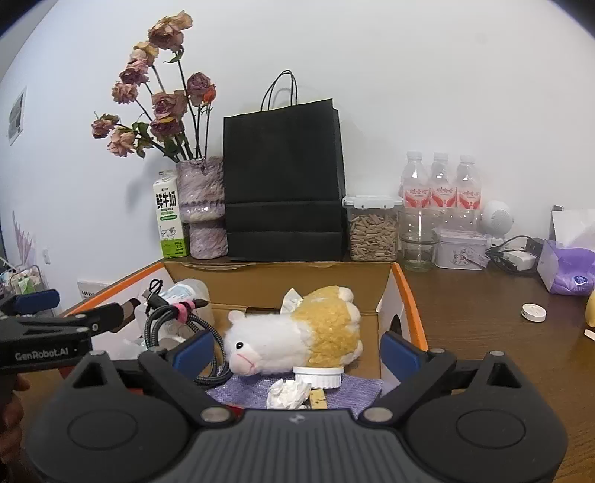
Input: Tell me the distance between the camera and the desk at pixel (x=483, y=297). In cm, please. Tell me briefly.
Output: Roughly 35.1 centimetres from the viewpoint.
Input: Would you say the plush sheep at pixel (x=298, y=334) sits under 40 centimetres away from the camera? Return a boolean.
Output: True
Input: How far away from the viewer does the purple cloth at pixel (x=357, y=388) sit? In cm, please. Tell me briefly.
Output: 20.7 centimetres or so.
